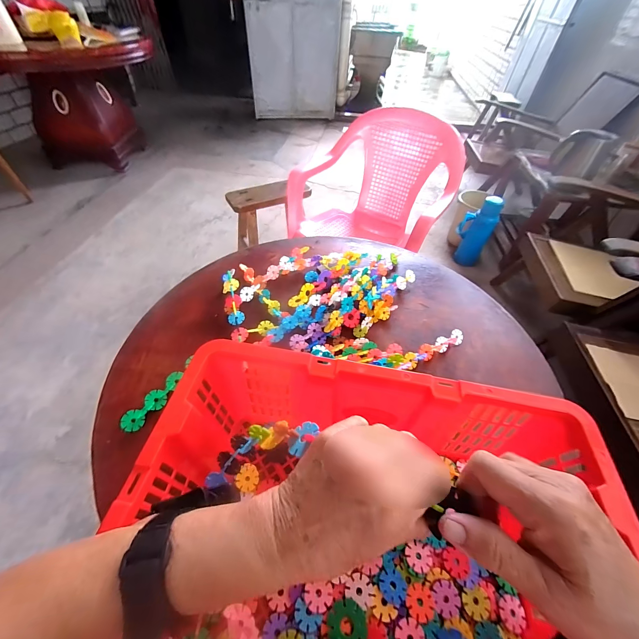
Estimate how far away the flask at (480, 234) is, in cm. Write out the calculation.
Opposite edges: (494, 195), (457, 264)
Actual span ≈ 40.8 cm
Apparent span = √((494 − 457)² + (264 − 195)²) = 78 px
Focal length ≈ 290 px
Depth = focal length × actual span / apparent span = 290 × 40.8 / 78 = 151.7 cm
